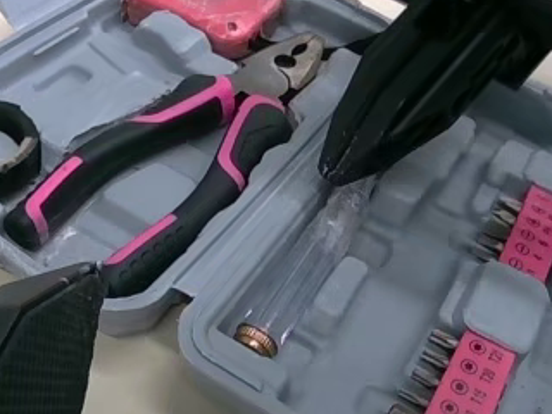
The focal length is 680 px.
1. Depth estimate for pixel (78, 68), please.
~10.7 in
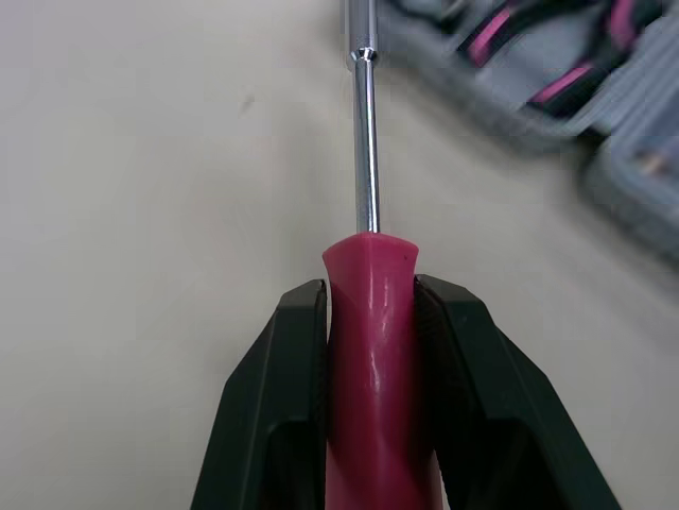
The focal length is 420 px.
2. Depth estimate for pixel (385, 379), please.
~2.9 in
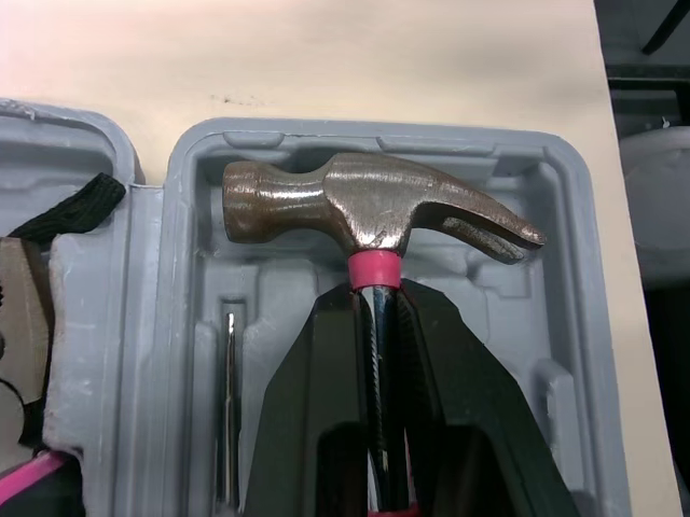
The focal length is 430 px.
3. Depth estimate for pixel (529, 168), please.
~5.2 in
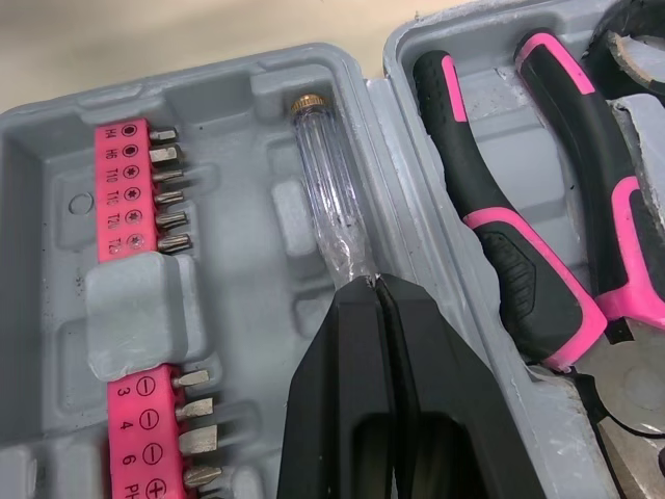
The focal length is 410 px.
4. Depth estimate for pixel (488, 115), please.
~5.3 in
